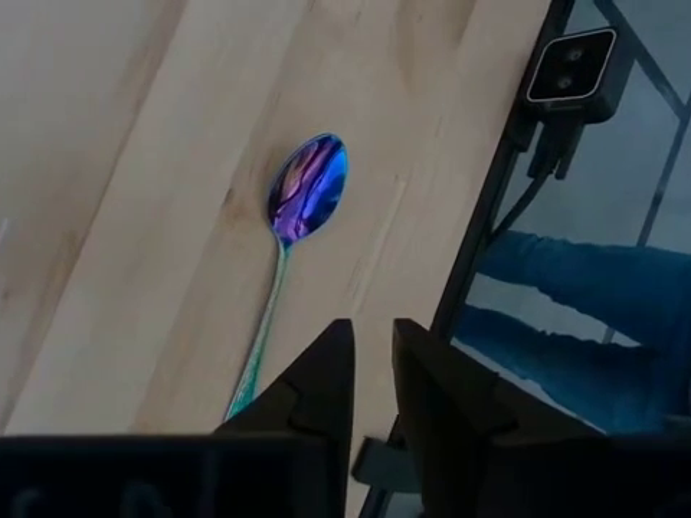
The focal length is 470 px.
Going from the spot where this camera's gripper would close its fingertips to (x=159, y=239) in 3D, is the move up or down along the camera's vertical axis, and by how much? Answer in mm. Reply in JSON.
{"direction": "up", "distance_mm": 29}

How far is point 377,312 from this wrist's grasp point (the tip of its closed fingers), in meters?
0.162

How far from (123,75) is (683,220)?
245.9cm

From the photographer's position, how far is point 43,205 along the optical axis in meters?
0.174

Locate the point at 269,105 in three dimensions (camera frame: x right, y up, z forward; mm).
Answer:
(-35, 71, 217)

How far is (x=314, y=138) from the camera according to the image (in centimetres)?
21.3

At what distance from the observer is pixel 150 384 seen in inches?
8.14

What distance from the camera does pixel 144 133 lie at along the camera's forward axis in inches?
7.47

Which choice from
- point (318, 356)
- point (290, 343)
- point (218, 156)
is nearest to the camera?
point (318, 356)

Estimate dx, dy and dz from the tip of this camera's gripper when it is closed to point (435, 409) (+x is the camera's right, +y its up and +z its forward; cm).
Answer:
(0.7, -0.4, -3.4)

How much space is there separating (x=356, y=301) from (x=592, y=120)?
0.565 ft

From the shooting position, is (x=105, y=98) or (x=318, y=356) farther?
(x=105, y=98)

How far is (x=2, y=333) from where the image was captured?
6.82 inches

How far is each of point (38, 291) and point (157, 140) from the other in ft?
0.251

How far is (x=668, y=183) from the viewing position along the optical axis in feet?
6.433

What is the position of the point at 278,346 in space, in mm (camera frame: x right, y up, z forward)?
(-35, -45, 239)

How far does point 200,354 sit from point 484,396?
0.175m

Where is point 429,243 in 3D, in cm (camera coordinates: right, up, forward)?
(5.1, 0.9, 28.4)

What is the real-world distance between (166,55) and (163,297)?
102mm

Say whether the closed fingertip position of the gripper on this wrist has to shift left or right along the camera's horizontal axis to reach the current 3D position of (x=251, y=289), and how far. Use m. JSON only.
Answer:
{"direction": "left", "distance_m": 0.053}

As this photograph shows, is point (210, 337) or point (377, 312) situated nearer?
point (210, 337)

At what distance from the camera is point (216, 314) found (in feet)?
0.717

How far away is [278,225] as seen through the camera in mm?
219

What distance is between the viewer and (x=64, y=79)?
17.2 cm

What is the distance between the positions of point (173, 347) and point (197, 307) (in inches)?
0.83

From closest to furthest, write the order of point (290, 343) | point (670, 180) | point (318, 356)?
point (318, 356) < point (290, 343) < point (670, 180)

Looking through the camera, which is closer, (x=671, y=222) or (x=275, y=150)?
(x=275, y=150)
